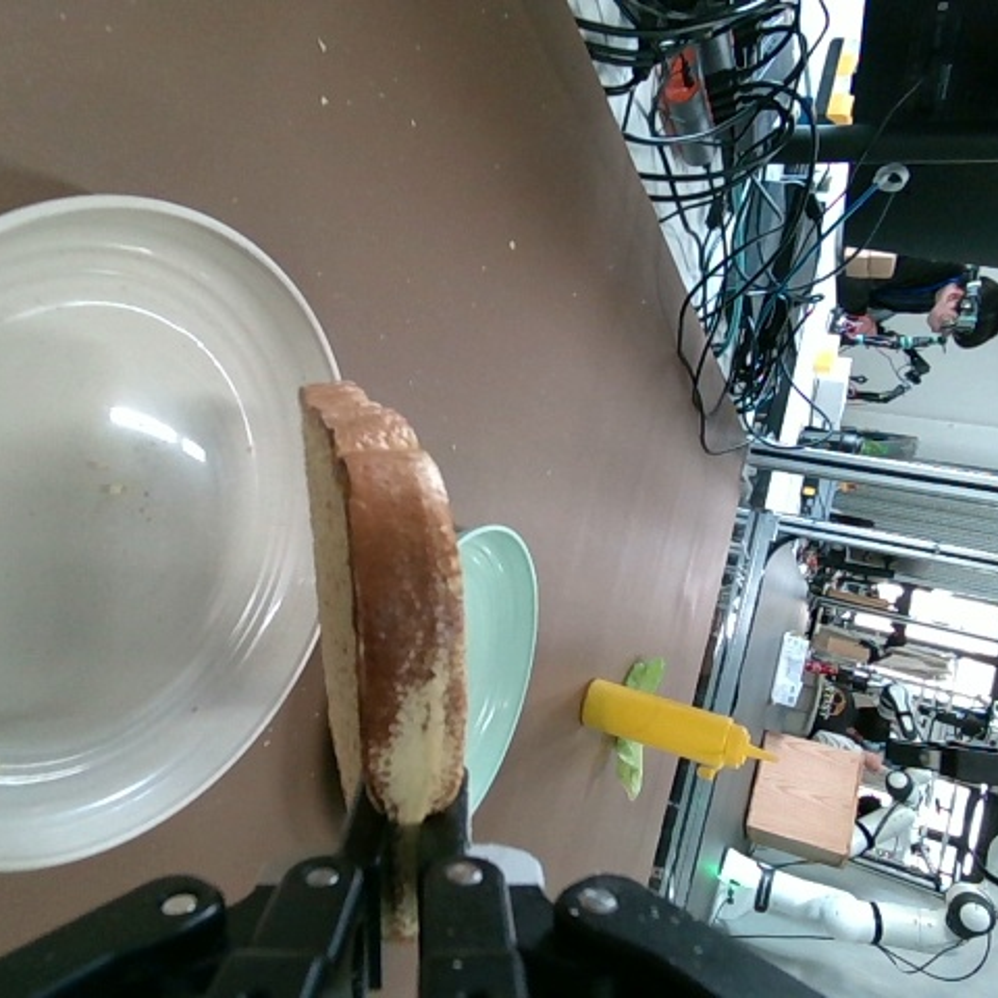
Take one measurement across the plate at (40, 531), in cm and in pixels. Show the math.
Physical span: about 19.5 cm
Opposite edges: (64, 200), (64, 861)
Span in pixels = 861 - 200 = 661 px
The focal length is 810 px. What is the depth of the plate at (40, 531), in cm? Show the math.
Depth = focal length * physical span / span in pixels = 810 * 19.5 / 661 = 23.9 cm
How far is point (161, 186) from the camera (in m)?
0.255
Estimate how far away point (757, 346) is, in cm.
111.6
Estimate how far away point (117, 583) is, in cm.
26.1
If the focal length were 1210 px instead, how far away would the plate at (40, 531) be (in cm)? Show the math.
Depth = focal length * physical span / span in pixels = 1210 * 19.5 / 661 = 35.7 cm
